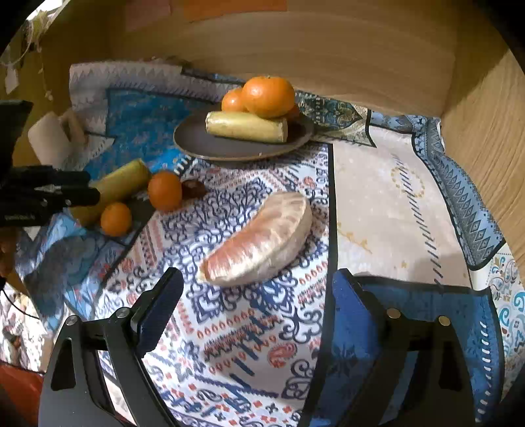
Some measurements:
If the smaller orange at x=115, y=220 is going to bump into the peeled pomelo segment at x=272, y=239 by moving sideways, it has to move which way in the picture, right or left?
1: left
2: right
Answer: 2
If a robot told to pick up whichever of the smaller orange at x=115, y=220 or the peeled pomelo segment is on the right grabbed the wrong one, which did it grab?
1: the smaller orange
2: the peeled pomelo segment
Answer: 1
